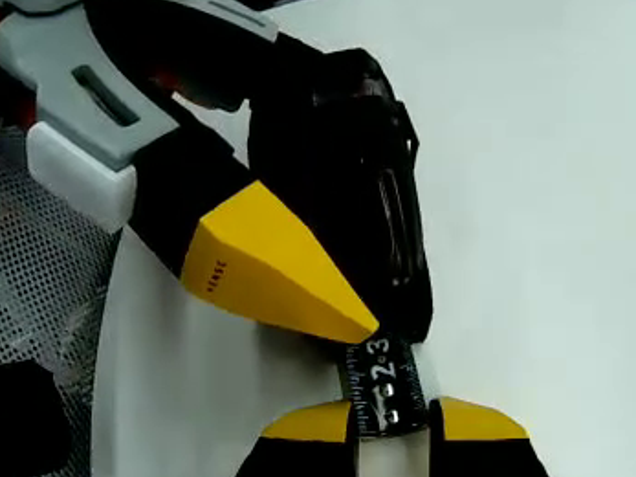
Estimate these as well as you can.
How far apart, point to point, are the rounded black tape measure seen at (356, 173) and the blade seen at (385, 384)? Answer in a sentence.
Going straight from the rounded black tape measure seen at (356, 173) to the blade seen at (385, 384) covers 65 mm.
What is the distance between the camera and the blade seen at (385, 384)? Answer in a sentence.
From the lens, the blade seen at (385, 384) is about 113 mm away.
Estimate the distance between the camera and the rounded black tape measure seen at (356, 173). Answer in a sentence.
The rounded black tape measure seen at (356, 173) appears at a camera distance of 107 mm.
